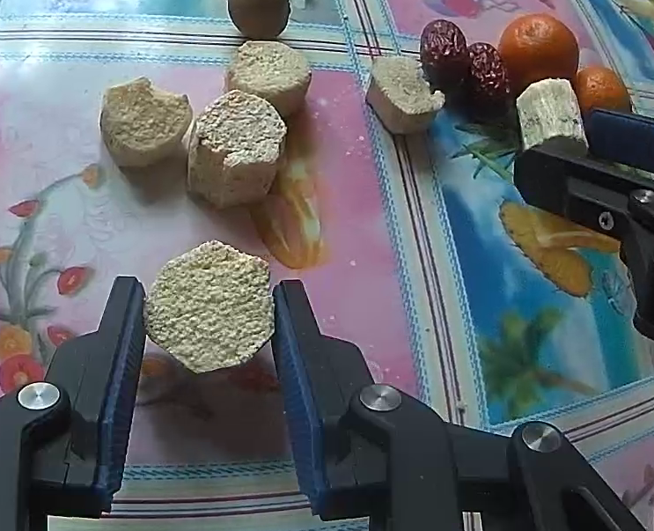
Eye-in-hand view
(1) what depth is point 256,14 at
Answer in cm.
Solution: Maybe 16.4 cm.
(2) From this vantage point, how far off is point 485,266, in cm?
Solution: Looks like 17.4 cm.
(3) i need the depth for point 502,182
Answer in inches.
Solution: Depth: 7.5 in.
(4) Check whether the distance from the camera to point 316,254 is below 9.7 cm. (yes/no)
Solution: No
